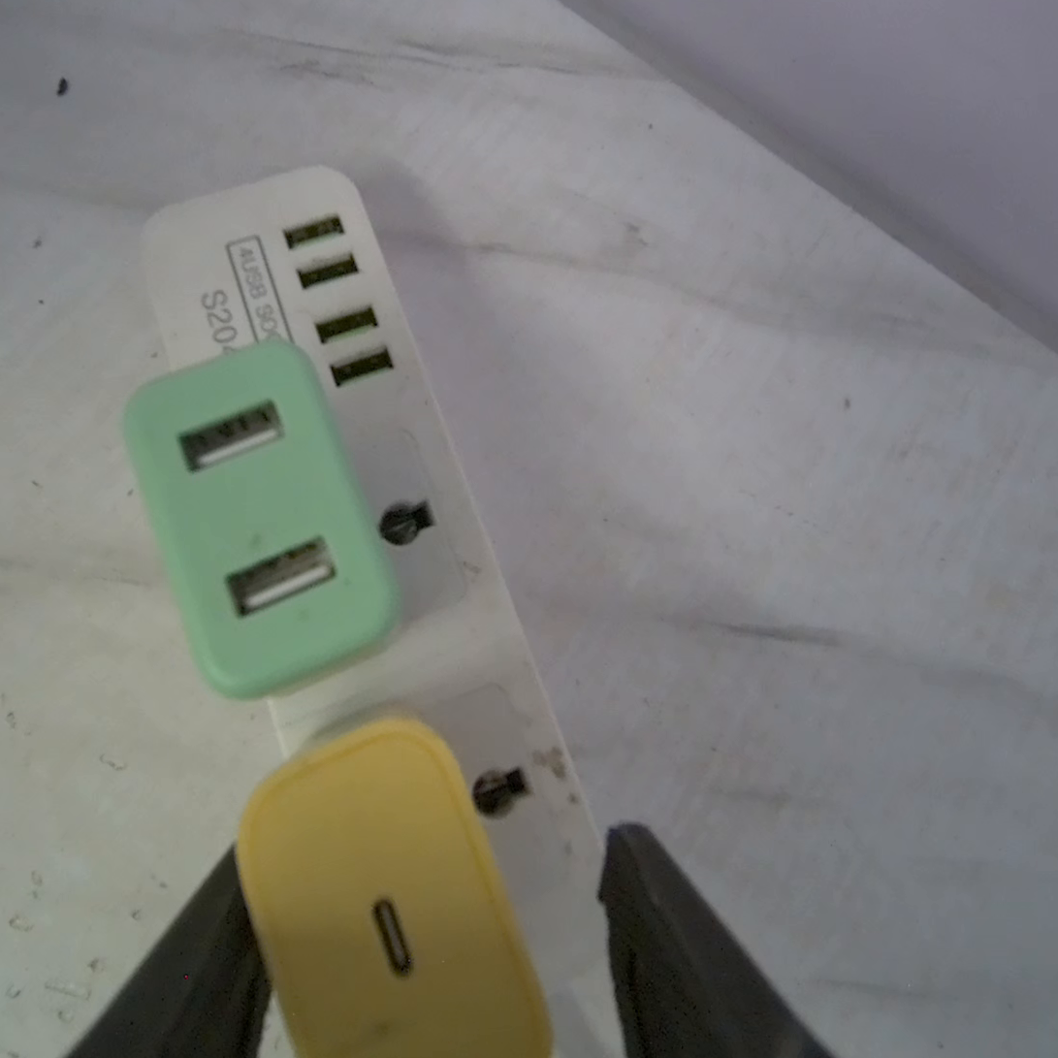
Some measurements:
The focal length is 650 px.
Find the distance between the green plug near 257,519 and the camera.
(A) 0.082 m
(B) 0.164 m
A
Find the distance between the yellow plug near 393,892 and the camera.
(A) 0.166 m
(B) 0.036 m
(C) 0.077 m
(D) 0.016 m
C
How much is the width of the green plug near 257,519?
(A) 0.025 m
(B) 0.088 m
(C) 0.038 m
(D) 0.058 m
A
Longest visible extent of the green plug near 257,519?
(A) 0.064 m
(B) 0.026 m
(C) 0.016 m
(D) 0.041 m
D
